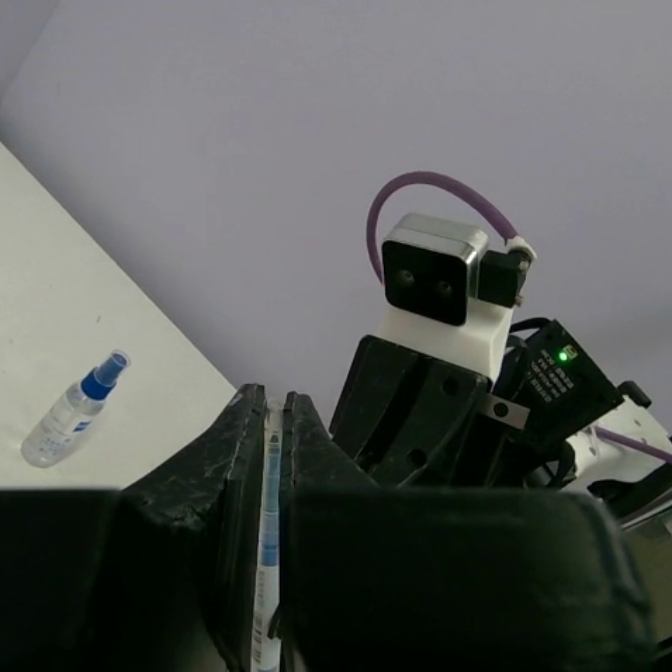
> What's the minimum gripper opening that fits around the small blue-capped bottle? Measure in inches. No need to be exact. Just the number.
1
